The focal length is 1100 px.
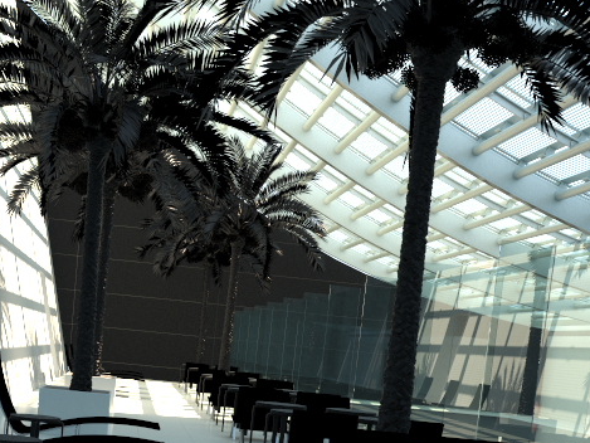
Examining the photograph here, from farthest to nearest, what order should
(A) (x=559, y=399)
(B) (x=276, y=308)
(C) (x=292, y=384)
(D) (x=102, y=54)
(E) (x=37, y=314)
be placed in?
(E) (x=37, y=314) > (B) (x=276, y=308) > (C) (x=292, y=384) > (D) (x=102, y=54) > (A) (x=559, y=399)

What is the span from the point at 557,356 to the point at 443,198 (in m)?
19.2

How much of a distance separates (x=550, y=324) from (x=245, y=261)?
90.1 ft

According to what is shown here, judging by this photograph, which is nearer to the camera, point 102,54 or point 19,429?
point 19,429

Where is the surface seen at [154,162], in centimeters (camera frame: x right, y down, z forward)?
(-232, -94, 1861)

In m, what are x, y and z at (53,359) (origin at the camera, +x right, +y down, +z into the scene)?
(-7.72, 4.27, 34.81)

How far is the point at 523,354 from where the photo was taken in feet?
33.6

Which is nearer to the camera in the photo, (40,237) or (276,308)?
(276,308)

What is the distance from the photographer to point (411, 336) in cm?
1059

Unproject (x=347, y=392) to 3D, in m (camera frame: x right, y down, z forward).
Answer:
(0.91, 2.83, 18.54)

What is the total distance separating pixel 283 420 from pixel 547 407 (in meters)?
5.16

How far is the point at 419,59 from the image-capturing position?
10.9m

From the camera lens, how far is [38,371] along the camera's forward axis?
27560 mm

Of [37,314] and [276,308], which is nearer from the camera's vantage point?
[276,308]

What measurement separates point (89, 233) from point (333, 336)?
4790 millimetres

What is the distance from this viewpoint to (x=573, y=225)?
23297 mm

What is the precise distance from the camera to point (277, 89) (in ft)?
31.7

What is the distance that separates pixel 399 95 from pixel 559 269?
41.1 ft

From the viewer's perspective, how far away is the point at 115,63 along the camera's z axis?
1533cm

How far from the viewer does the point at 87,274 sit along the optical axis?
15.9m

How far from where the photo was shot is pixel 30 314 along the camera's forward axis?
27.9 metres

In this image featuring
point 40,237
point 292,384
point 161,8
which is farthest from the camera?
point 40,237

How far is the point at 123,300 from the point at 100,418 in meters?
27.4
